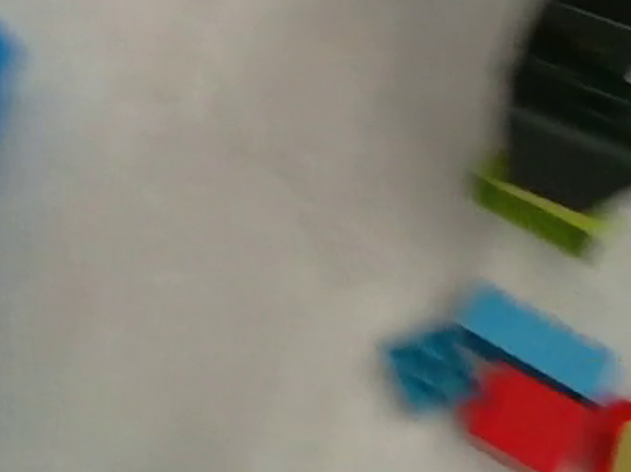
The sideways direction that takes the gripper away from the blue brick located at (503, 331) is left.
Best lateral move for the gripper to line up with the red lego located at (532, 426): right.
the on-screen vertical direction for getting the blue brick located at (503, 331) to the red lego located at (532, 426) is down
